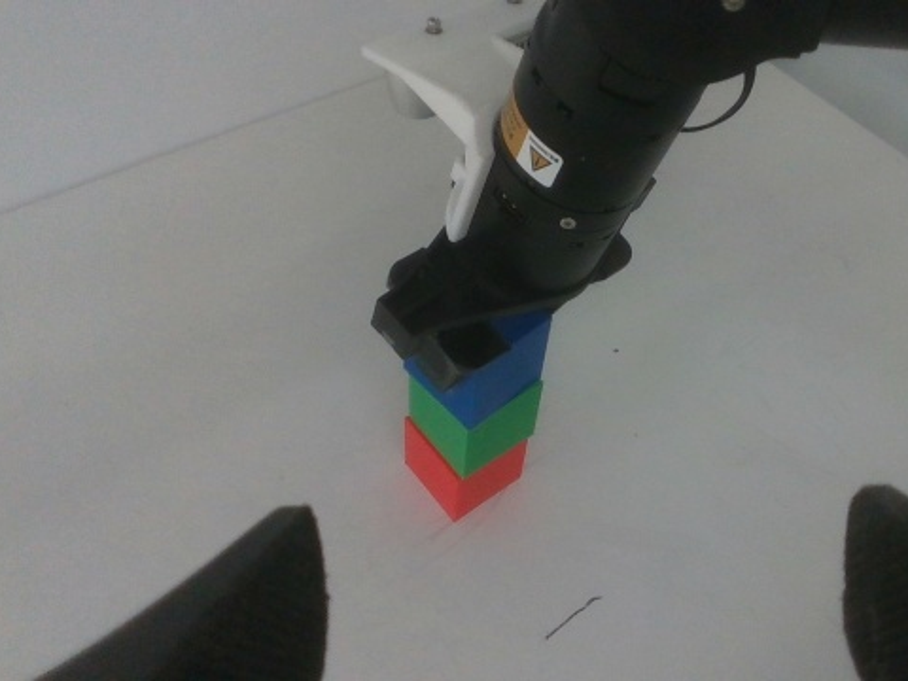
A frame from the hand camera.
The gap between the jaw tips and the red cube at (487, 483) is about 37.6 centimetres.
